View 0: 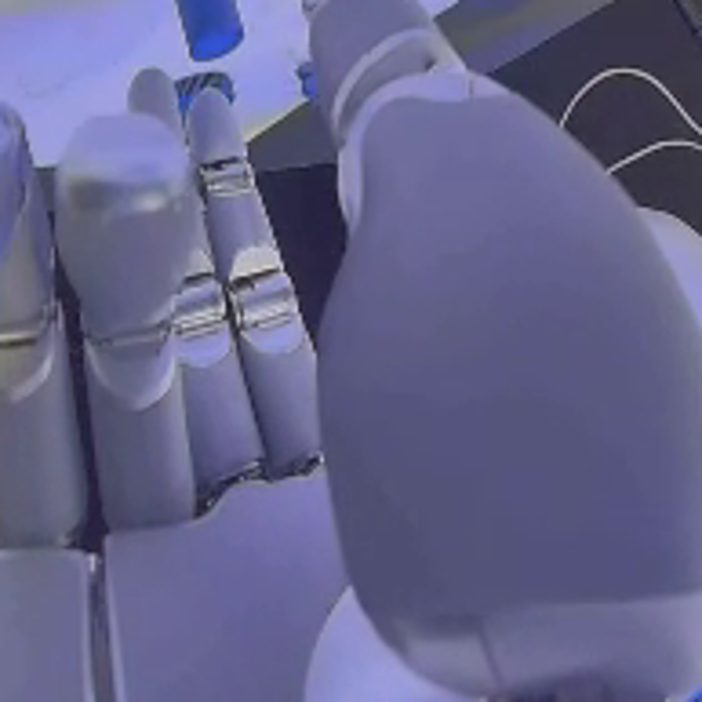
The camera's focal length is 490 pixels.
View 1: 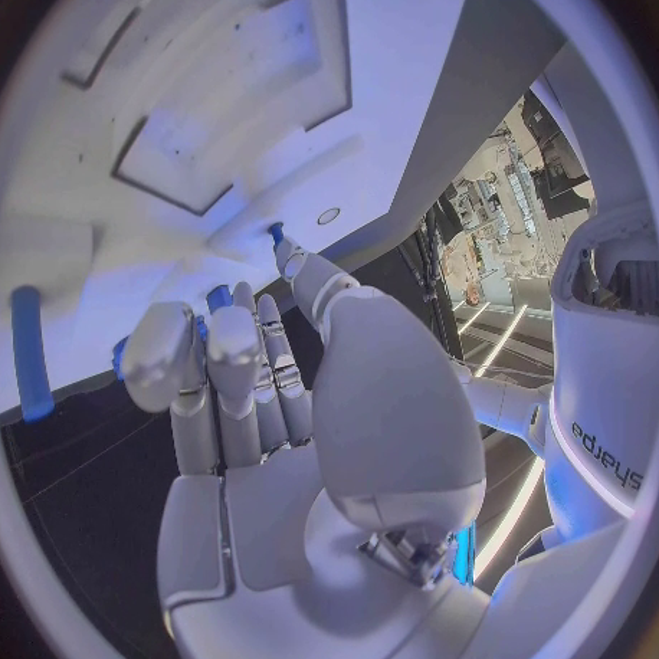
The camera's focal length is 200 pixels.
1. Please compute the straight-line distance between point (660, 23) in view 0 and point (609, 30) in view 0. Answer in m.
distance from point (660, 23) in view 0 to point (609, 30) in view 0 is roughly 0.087 meters
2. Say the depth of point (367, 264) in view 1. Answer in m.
Point (367, 264) in view 1 sits 0.647 meters from the camera.
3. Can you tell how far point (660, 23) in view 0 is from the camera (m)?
The distance from the camera to point (660, 23) in view 0 is 0.583 meters.
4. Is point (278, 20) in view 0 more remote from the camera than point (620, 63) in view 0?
No.
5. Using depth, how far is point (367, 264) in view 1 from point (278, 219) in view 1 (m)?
The direct distance between point (367, 264) in view 1 and point (278, 219) in view 1 works out to 0.557 meters.
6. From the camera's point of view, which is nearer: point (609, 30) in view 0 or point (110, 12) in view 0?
Between point (609, 30) in view 0 and point (110, 12) in view 0, the one more in the foreground is point (110, 12) in view 0.
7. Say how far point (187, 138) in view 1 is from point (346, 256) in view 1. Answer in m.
Point (346, 256) in view 1 lies at a distance from point (187, 138) in view 1 of about 0.358 meters.
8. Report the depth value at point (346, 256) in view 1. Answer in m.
Point (346, 256) in view 1 is at a depth of 0.378 meters.
